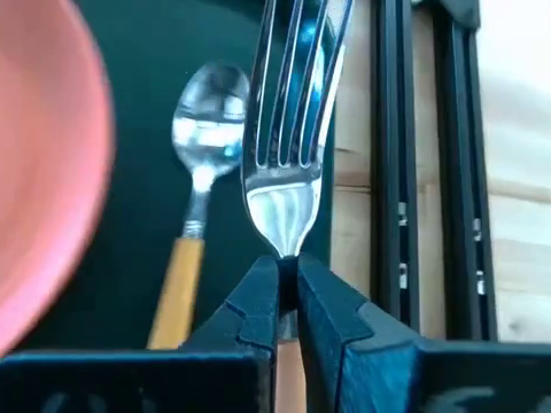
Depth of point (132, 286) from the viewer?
Around 18.1 centimetres.
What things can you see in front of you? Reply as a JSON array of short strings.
["fork", "spoon with a wooden-coloured handle", "pink plate or bowl", "dark green mat", "black rails", "light wooden surface", "black gripper fingers"]
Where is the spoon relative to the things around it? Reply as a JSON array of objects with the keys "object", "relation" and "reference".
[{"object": "spoon", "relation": "on", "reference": "dark green surface"}, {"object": "spoon", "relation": "next to", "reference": "pink round dish"}]
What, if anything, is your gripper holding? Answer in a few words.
A metal fork.
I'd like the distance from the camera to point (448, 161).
Around 24.4 centimetres.
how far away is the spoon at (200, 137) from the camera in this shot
Around 20.3 centimetres.
